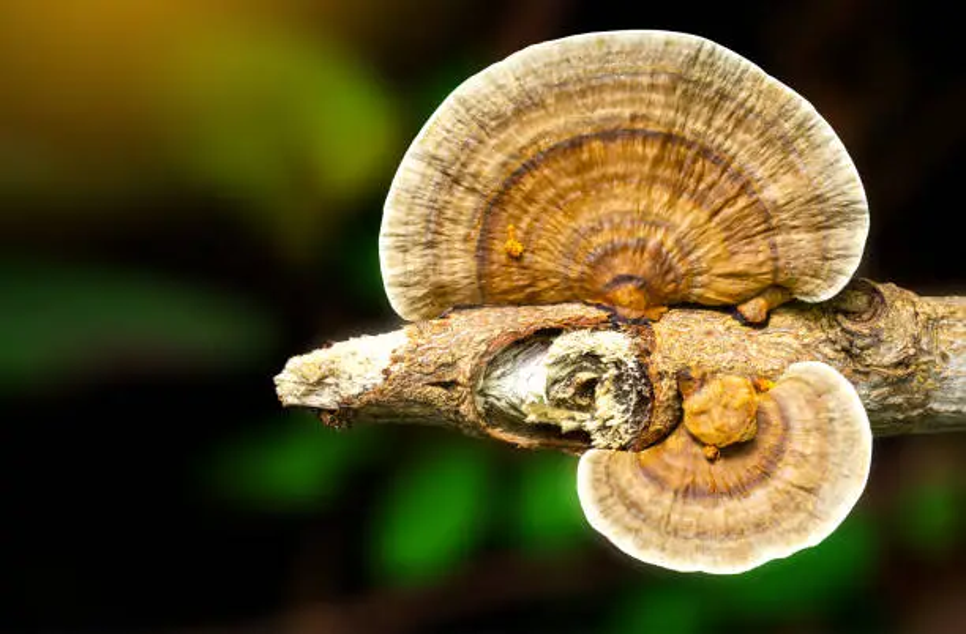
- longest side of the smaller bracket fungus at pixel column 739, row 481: 30 millimetres
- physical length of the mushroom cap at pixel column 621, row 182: 48 millimetres
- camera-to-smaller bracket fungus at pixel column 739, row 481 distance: 139 millimetres
